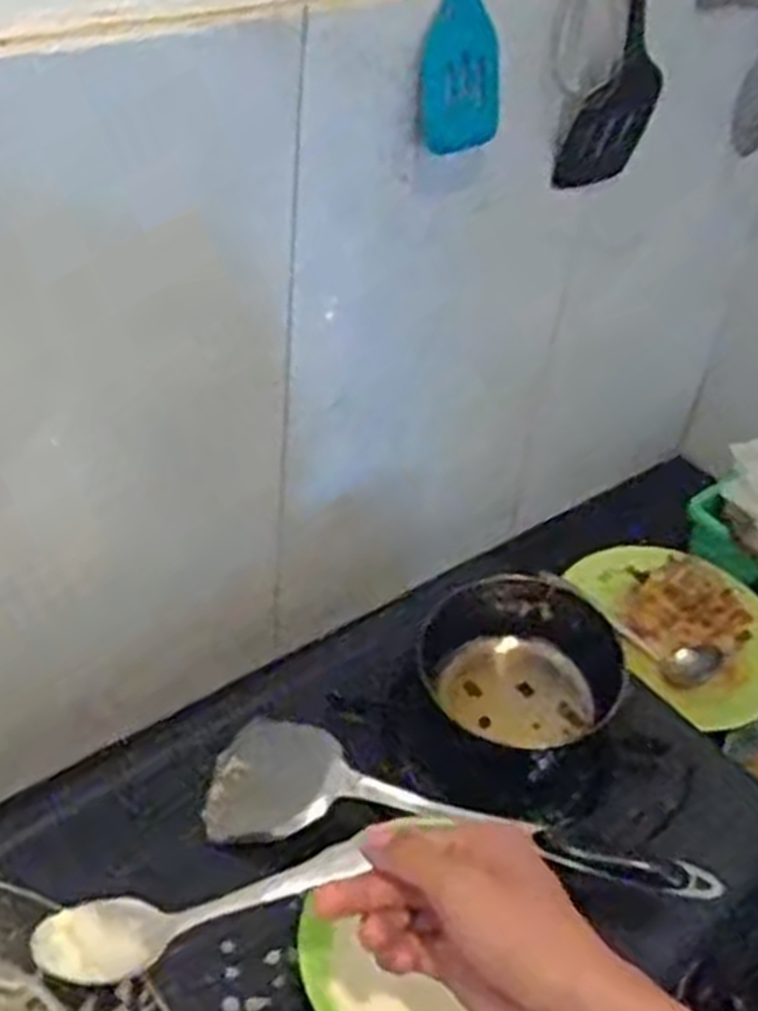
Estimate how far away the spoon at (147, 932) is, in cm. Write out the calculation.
Edge pixels: (30, 956), (366, 871)
Physical size across the line of sight ~ 16.0 cm
Size in the image = sqrt((366 - 30)**2 + (956 - 871)**2) = 347 px
Focal length ~ 1080 px
Depth = focal length * physical size / size in the image = 1080 * 16.0 / 347 = 49.8 cm
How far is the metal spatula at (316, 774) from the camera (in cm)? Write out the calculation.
Edge pixels: (203, 823), (723, 885)
Physical size across the line of sight ~ 35.6 cm
Size in the image = sqrt((723 - 203)**2 + (885 - 823)**2) = 524 px
Depth = focal length * physical size / size in the image = 1080 * 35.6 / 524 = 73.4 cm
